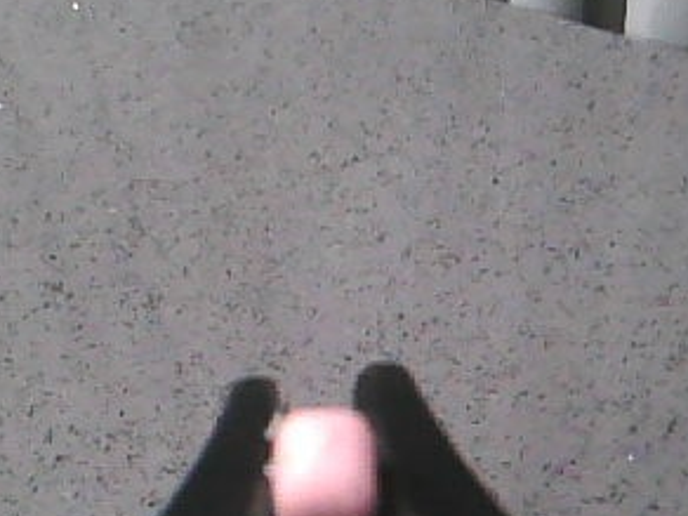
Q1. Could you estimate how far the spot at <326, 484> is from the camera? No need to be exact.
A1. About 91 mm

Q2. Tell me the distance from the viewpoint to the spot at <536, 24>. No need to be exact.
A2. About 555 mm

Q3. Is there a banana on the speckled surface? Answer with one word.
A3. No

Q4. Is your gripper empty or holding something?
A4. My gripper is holding a pink object between its fingers.

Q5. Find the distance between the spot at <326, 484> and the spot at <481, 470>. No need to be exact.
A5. About 321 mm

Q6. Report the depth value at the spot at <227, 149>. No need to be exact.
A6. About 519 mm

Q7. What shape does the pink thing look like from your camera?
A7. It looks like a square with rounded corners.

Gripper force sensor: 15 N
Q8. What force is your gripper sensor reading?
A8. 15 N

